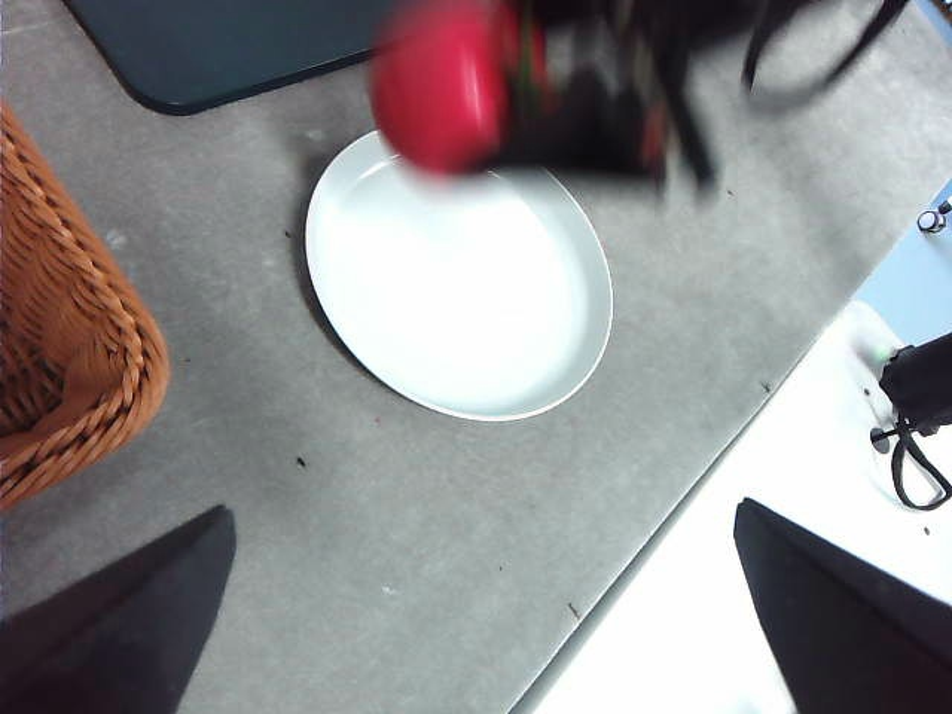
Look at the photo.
What's the horizontal offset of the plate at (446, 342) from the tool tip in this view?
Answer:
Maybe 0.024 meters to the left.
the move, not forward, that aims the claw at the tomato?
Answer:
Slide 0.015 meters to the left and 0.077 meters up.
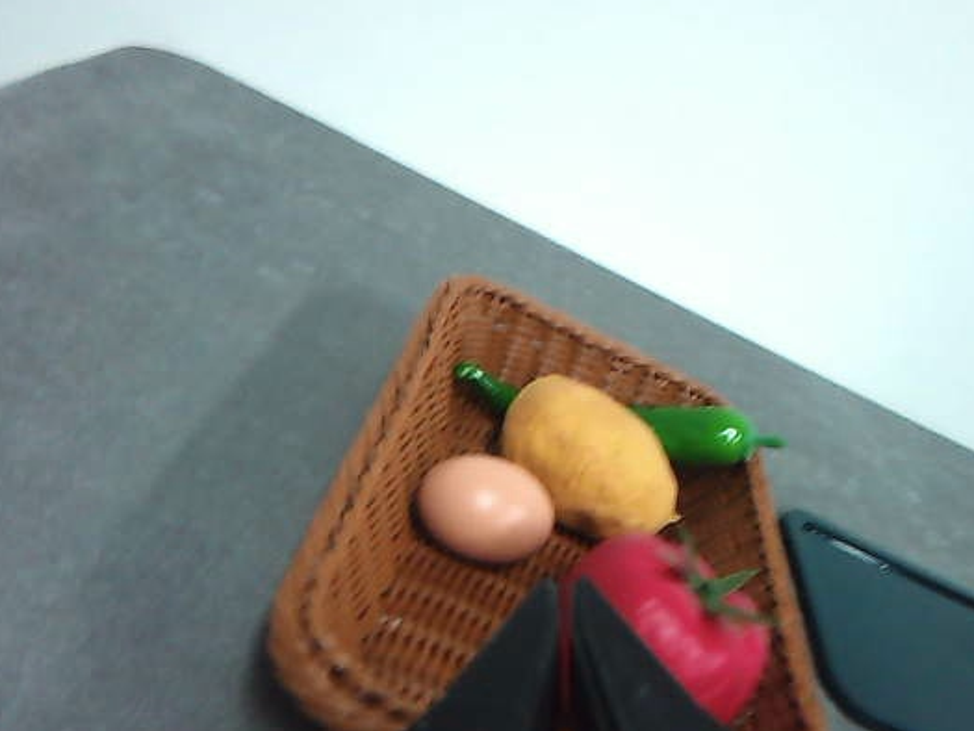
What's the horizontal offset of the green pepper from the tool tip in this view?
Answer:
Maybe 0.069 meters to the right.
the move, not forward, that aims the claw at the tomato?
Answer:
Slide 0.041 meters to the right and 0.105 meters down.
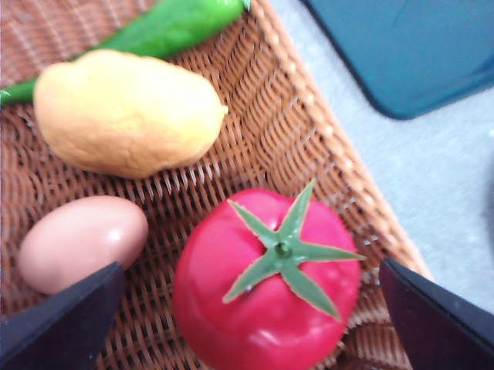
What's the horizontal offset of the pale egg at (81, 243) from the tool tip in this view?
Answer:
Maybe 0.080 meters to the left.
the move, not forward, that aims the claw at the green pepper at (169, 27)?
Answer:
Slide 0.049 meters to the left and 0.086 meters up.
